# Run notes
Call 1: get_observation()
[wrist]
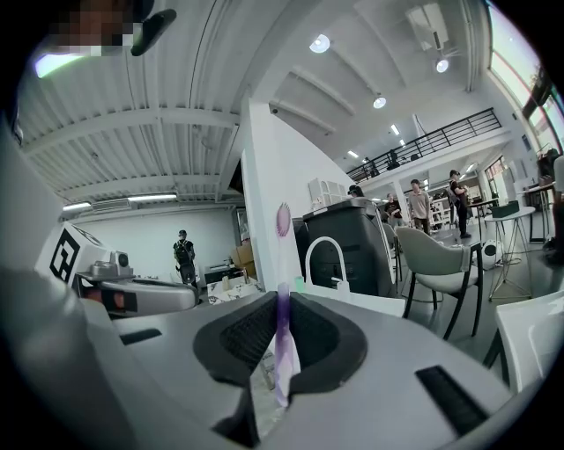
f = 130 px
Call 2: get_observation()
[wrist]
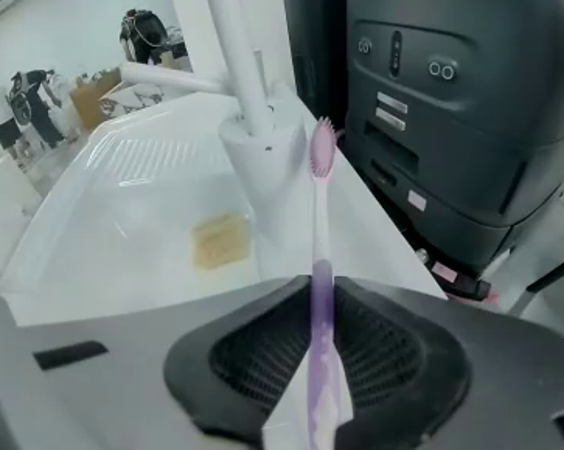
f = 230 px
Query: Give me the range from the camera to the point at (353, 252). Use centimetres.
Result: 17 cm.
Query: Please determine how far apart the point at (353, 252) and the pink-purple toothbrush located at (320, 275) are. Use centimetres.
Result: 7 cm.
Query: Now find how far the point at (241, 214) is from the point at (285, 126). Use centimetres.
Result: 30 cm.
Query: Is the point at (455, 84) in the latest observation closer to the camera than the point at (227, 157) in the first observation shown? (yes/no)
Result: Yes.
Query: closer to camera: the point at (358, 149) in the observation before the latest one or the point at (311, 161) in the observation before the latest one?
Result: The point at (311, 161) in the observation before the latest one.
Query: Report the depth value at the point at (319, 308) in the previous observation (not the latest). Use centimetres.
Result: 8 cm.
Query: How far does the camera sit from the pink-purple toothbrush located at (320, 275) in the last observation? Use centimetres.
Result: 12 cm.
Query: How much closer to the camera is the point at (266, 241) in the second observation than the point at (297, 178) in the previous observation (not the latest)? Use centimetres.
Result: 213 cm.
